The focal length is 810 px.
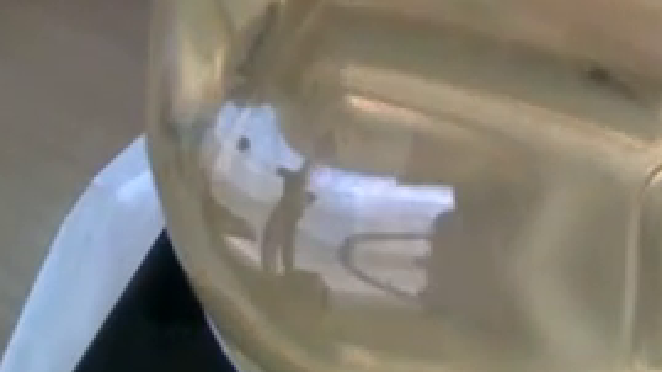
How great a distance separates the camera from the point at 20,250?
0.566 meters

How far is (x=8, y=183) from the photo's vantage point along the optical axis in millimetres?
613

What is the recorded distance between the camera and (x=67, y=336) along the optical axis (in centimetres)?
37.1

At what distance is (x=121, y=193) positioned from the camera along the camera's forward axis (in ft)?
1.288
